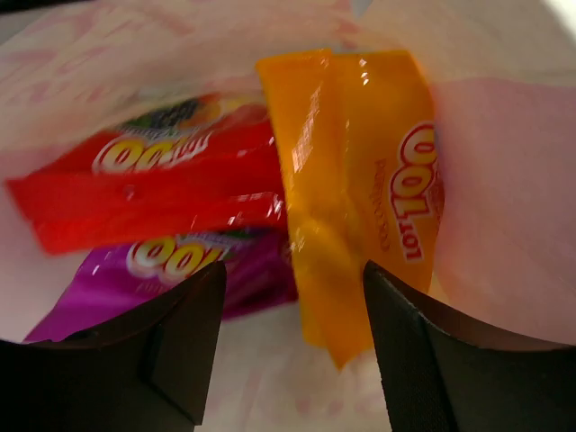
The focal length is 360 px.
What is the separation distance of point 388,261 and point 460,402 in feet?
0.347

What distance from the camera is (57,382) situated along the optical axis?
5.1cm

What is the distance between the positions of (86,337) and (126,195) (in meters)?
0.100

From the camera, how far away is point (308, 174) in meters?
0.152

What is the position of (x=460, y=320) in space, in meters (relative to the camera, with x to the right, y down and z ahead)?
(0.040, 0.024, 0.085)

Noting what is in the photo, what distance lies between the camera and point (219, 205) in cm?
16.3

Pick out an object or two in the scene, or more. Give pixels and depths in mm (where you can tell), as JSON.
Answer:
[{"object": "orange packet", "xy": [360, 180], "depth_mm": 160}, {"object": "red packet", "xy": [153, 190]}, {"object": "magenta-purple packet", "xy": [171, 269]}]

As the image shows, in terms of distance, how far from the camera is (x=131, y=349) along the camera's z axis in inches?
2.66

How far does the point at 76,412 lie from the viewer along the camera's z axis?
0.183 feet

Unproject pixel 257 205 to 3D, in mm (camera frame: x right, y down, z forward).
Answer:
(-17, -7, 163)

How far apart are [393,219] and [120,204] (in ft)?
0.417

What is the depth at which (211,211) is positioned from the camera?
163mm

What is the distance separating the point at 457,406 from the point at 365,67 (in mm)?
138

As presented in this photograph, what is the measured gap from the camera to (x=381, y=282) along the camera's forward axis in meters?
0.121

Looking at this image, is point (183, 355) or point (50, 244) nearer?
point (183, 355)

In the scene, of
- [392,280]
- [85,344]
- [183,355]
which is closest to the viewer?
[85,344]

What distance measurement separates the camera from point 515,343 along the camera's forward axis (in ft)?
0.213
